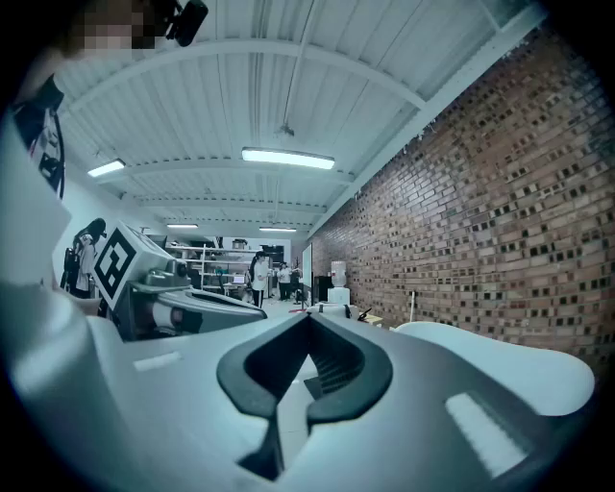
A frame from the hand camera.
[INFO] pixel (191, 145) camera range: 1.61 meters.
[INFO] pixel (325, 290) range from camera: 2.81 meters.
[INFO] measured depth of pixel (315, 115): 1.43 meters.
